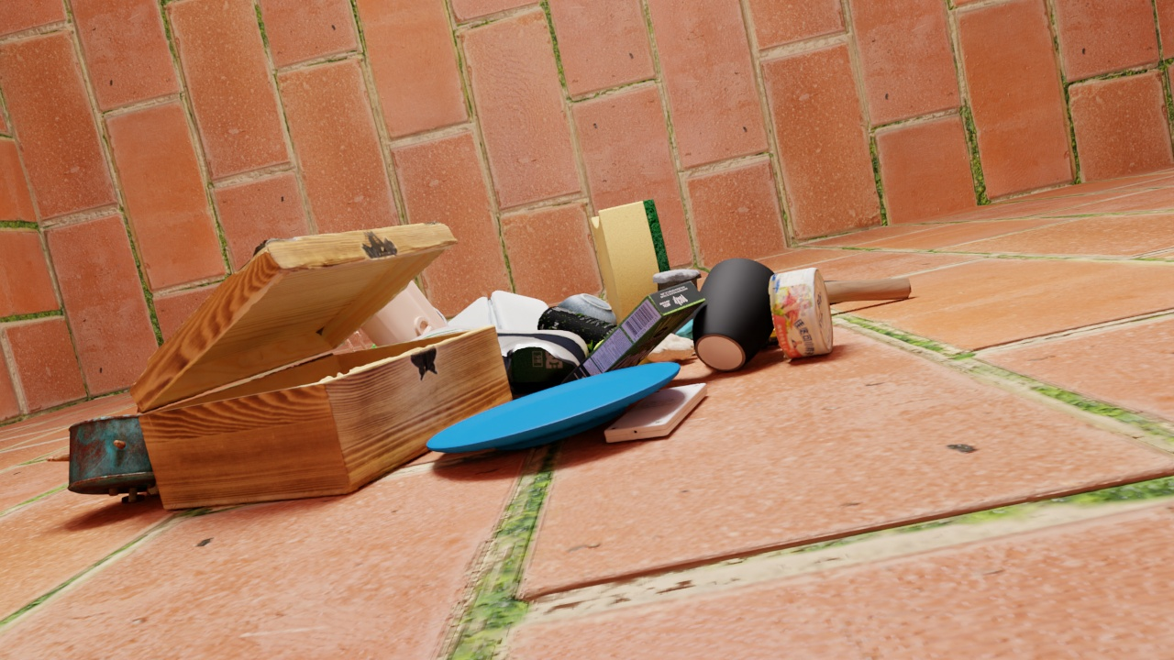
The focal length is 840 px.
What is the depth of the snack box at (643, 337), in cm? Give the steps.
Edges: (576, 379), (690, 282)
Real size ≈ 15.1 cm
Size in the image = sqrt((690 - 576)^2 + (379 - 282)^2) = 150 px
Distance = focal length * real size / size in the image = 840 * 15.1 / 150 = 84.6 cm
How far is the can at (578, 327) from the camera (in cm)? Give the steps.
Edges: (540, 316), (603, 338)
Real size ≈ 8.7 cm
Size in the image = sqrt((603 - 540)^2 + (338 - 316)^2) = 67 px
Distance = focal length * real size / size in the image = 840 * 8.7 / 67 = 109.1 cm
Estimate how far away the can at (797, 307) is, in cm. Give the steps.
Edges: (795, 269), (806, 356)
Real size ≈ 8.6 cm
Size in the image = sqrt((806 - 795)^2 + (356 - 269)^2) = 88 px
Distance = focal length * real size / size in the image = 840 * 8.6 / 88 = 82.1 cm
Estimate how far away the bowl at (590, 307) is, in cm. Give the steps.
Edges: (556, 305), (616, 323)
Real size ≈ 9.0 cm
Size in the image = sqrt((616 - 556)^2 + (323 - 305)^2) = 63 px
Distance = focal length * real size / size in the image = 840 * 9.0 / 63 = 120.0 cm
